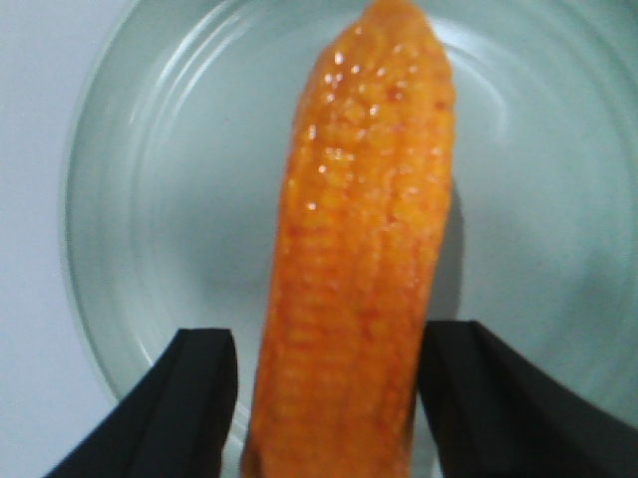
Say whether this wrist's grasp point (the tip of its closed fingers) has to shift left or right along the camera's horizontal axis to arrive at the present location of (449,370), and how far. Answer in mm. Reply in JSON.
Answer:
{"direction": "right", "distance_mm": 25}

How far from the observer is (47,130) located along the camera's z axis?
210 mm

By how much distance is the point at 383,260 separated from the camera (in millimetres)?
120

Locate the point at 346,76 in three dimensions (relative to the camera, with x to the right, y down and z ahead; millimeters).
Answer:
(7, -36, 116)

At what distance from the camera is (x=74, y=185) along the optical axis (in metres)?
0.17

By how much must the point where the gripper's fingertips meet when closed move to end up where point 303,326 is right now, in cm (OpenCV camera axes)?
(-0.6, -0.8, 0.2)

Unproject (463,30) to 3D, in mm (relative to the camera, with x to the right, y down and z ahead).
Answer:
(45, -61, 152)

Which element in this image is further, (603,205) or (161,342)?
(161,342)

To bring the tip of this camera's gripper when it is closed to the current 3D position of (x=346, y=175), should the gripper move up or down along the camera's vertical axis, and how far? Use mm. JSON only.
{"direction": "up", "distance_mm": 44}

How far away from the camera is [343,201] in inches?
4.61

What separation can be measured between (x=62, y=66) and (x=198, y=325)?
0.12 meters

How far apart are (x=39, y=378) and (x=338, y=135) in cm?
17.9

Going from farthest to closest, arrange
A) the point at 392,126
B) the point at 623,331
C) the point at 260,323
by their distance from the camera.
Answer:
1. the point at 260,323
2. the point at 623,331
3. the point at 392,126

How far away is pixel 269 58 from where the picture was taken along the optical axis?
170 millimetres

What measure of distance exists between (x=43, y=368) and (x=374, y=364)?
0.16m

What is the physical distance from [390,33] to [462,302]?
8.4 cm

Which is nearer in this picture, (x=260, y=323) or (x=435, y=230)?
(x=435, y=230)

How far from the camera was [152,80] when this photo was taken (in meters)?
0.17

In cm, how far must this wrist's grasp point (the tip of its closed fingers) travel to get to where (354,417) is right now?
1.5

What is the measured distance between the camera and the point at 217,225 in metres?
0.18

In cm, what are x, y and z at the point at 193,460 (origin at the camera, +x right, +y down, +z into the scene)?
(-2.1, 3.9, 8.3)

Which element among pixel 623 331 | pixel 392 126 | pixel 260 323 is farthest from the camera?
pixel 260 323

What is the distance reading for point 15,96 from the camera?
8.49 inches

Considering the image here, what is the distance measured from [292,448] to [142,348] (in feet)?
0.26

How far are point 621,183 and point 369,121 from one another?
7.9cm

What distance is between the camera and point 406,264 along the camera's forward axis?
119 mm

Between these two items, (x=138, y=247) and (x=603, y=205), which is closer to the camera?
(x=603, y=205)
